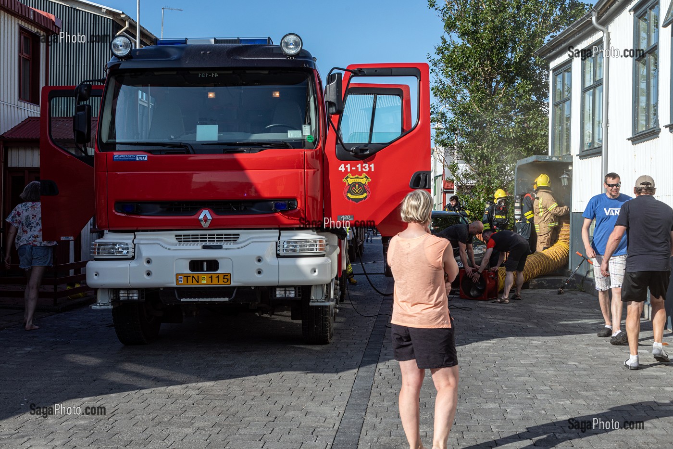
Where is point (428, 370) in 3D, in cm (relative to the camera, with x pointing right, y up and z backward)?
(92, -145, -729)

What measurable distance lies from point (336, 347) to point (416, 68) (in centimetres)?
325

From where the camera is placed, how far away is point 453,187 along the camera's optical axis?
39406mm

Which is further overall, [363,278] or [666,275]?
[363,278]

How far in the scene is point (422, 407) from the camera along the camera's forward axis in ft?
18.7

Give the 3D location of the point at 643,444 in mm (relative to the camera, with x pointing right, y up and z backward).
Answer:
(1981, -1421, -4730)

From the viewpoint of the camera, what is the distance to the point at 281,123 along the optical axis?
7680 mm

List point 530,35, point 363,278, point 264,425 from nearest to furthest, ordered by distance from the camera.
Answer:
1. point 264,425
2. point 363,278
3. point 530,35

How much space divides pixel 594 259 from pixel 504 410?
3.99 m

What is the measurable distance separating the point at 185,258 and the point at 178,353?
1.20 meters

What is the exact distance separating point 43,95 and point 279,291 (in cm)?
350

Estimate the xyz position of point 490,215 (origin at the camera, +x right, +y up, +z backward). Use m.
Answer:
(3.57, 0.20, -17.02)

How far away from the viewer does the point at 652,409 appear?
5613 mm

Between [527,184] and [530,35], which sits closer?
[527,184]

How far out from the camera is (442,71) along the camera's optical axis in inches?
987

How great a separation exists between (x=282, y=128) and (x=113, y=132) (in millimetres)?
1762

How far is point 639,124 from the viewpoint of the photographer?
41.0 feet

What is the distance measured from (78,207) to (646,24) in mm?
9637

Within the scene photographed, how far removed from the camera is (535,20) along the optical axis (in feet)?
84.6

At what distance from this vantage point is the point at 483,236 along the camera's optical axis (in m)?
13.7

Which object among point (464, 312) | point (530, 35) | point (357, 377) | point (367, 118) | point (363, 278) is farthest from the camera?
point (530, 35)

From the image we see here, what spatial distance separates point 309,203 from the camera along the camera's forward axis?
24.8ft

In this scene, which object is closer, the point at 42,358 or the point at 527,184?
the point at 42,358
